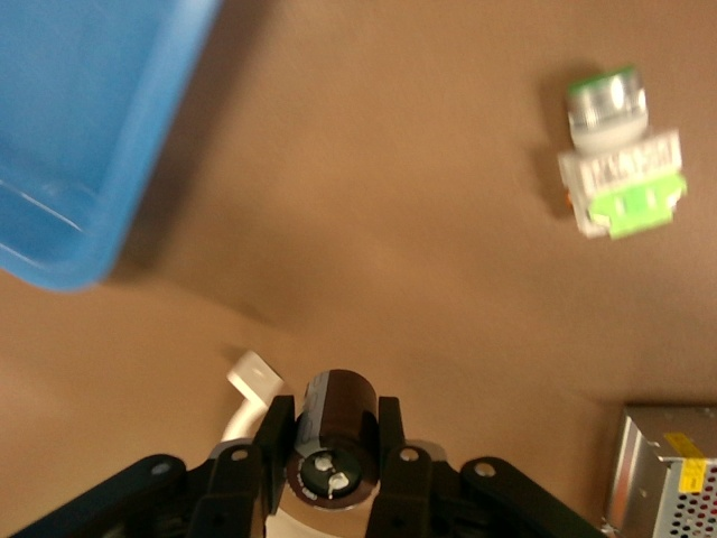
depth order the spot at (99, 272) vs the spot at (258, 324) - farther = The spot at (258, 324)
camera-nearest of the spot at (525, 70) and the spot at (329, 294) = The spot at (525, 70)
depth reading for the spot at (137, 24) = 193 mm
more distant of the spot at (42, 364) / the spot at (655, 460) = The spot at (42, 364)
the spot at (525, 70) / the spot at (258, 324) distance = 184 mm
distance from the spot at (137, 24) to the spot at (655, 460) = 322 mm
